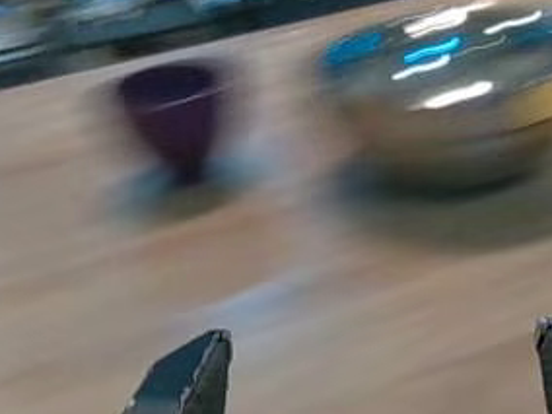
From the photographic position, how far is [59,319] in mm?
377

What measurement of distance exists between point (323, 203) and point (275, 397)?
0.157 m

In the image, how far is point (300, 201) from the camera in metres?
0.442

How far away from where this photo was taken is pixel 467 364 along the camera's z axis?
11.75 inches

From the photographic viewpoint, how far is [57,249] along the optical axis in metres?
0.442

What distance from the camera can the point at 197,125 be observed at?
483mm

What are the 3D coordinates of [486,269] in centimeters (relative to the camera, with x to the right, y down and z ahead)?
(9.6, 2.8, 35.4)

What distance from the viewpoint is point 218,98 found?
19.16 inches

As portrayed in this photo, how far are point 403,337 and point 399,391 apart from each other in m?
0.033

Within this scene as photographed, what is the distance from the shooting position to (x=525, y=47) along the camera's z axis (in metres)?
0.468

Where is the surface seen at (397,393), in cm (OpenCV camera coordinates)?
(4.5, 6.9, 29.1)

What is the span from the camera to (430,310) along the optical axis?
0.334m

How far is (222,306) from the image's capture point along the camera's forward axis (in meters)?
0.363

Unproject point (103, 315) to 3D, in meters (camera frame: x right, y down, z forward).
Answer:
(-0.080, 0.051, 0.372)
